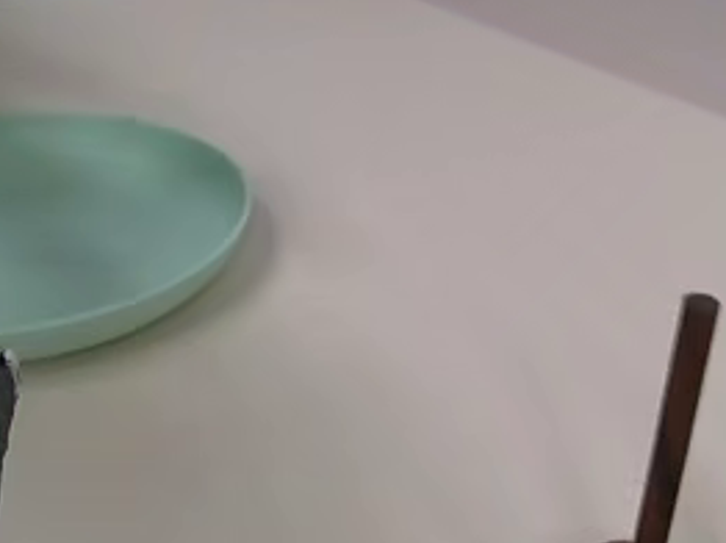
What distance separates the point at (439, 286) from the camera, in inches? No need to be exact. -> 16 in.
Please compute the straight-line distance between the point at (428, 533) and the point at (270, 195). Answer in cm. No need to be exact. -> 21 cm.
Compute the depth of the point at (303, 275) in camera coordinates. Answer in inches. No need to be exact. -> 16 in.
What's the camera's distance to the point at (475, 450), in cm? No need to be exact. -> 31 cm.
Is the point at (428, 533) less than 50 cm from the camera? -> Yes.
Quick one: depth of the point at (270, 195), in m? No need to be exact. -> 0.46 m.
